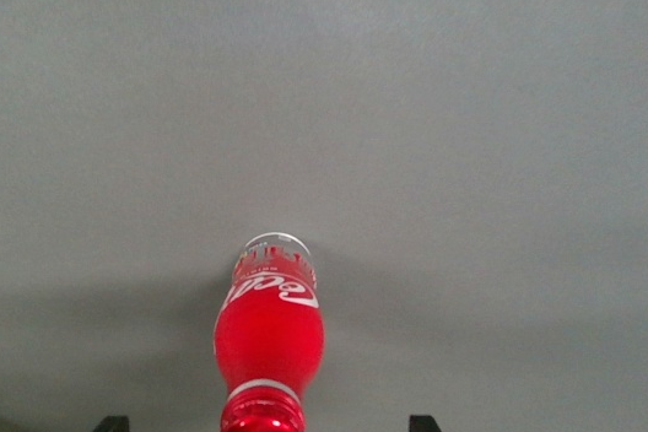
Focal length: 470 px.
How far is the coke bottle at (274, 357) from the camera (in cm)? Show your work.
Physical span ~ 4.7 cm
Opposite edges: (215, 357), (322, 357)
Span in pixels = 322 - 215 = 107 px
Distance from the camera = focal length * physical span / span in pixels = 470 * 4.7 / 107 = 20.6 cm
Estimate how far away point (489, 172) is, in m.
0.307
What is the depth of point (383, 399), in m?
0.358
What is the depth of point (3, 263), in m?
0.316
